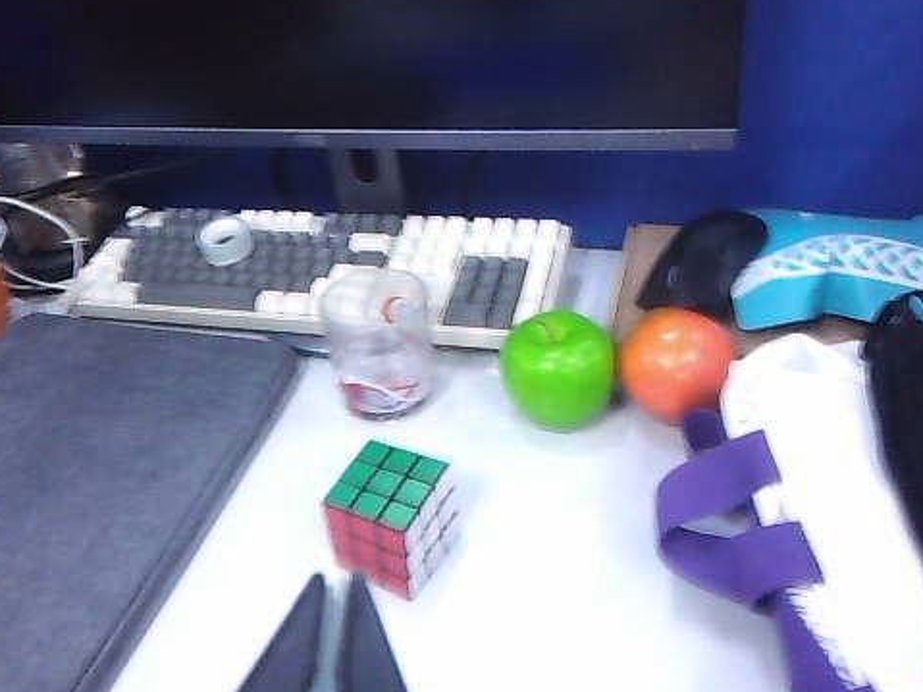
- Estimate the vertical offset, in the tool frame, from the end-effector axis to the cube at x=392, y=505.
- You'd move 29.9 centimetres down.
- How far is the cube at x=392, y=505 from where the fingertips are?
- Looks like 41.0 centimetres.
